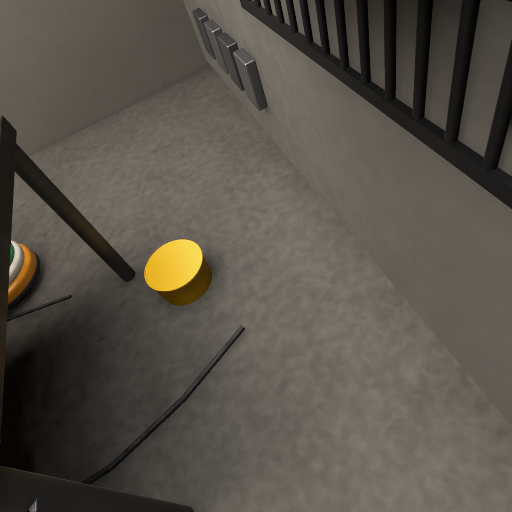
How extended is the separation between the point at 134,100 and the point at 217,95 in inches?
26.96

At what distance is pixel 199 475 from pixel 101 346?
70.5 centimetres

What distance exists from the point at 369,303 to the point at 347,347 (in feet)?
0.627

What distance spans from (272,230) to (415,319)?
2.379 ft

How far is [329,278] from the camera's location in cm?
154.0

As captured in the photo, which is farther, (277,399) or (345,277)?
(345,277)

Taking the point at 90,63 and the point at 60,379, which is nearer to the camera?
the point at 60,379

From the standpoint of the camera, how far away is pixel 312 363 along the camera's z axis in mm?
1355

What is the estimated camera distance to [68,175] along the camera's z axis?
8.355 feet

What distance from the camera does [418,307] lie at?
2.848 ft

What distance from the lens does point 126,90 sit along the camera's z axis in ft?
9.187

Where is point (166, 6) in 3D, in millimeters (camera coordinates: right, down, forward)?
(-588, -1639, 2540)

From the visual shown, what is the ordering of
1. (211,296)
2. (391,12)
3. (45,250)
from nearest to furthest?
(391,12) → (211,296) → (45,250)

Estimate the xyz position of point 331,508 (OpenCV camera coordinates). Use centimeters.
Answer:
(21.4, 71.4, 109.4)

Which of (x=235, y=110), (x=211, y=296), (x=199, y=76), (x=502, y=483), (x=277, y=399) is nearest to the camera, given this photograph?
(x=502, y=483)

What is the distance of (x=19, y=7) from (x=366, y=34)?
2586 mm

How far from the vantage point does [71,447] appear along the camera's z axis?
1416 mm

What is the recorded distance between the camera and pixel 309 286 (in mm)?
1543

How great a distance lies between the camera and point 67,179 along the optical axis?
2.521 meters

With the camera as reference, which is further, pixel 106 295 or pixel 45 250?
pixel 45 250

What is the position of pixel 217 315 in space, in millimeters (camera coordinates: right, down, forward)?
(-157, 243, 1581)

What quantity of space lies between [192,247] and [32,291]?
952mm

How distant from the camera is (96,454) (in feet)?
4.509
